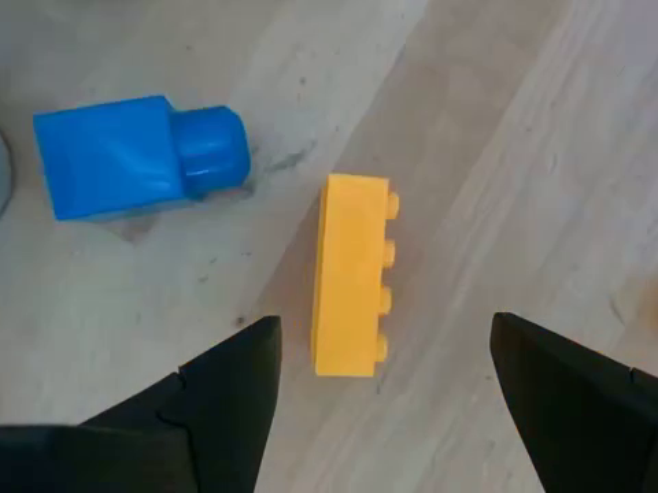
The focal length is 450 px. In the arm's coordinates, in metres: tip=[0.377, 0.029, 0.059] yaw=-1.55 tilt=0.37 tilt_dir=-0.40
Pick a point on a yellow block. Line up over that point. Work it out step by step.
Yellow block: pixel (351, 293)
Spot straight below the gripper: (360, 310)
Error right in the picture: about -0.003 m
Error up in the picture: about 0.005 m
Picture right, in the arm's axes = (cos(yaw), sin(yaw)) = (cos(-1.55), sin(-1.55)) = (0.021, -1.000)
Picture up, in the arm's axes = (-sin(yaw), cos(yaw)) = (1.000, 0.021)
Move = error right * picture right + error up * picture up = -0.003 * (0.021, -1.000) + 0.005 * (1.000, 0.021) = (0.005, 0.003) m
Target = tip + move = (0.377, 0.029) + (0.005, 0.003) = (0.382, 0.032) m
Length of the move = sqrt(0.005^2 + 0.003^2) = 0.006 m
Lined up already (within 0.02 m)? 0.006 < 0.02, so yes
